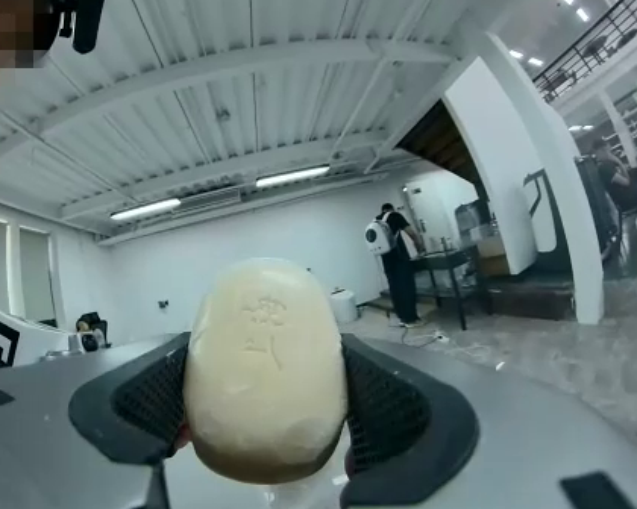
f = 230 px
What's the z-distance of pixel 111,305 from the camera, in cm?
324.2 cm
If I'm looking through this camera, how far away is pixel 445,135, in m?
3.279 m
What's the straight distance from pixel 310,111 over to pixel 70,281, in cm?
444.9 cm
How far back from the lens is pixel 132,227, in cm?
347.0 cm
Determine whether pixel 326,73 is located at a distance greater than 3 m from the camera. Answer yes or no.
no
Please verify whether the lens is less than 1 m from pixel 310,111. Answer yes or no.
no
